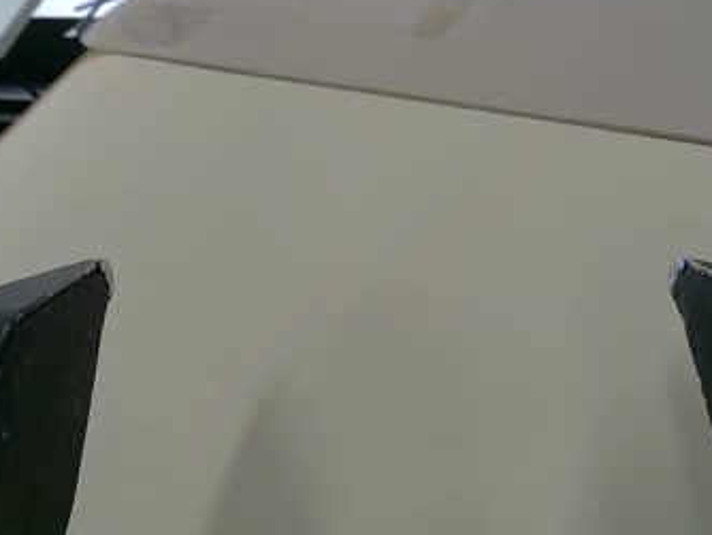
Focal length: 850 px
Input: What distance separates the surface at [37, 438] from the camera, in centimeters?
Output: Around 7.6 centimeters.
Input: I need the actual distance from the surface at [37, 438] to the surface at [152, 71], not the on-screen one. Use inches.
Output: Around 7.3 inches.
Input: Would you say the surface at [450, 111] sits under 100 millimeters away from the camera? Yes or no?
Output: No.
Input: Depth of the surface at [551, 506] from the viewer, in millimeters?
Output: Around 126 millimeters.
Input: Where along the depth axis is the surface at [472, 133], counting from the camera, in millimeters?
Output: Around 208 millimeters.
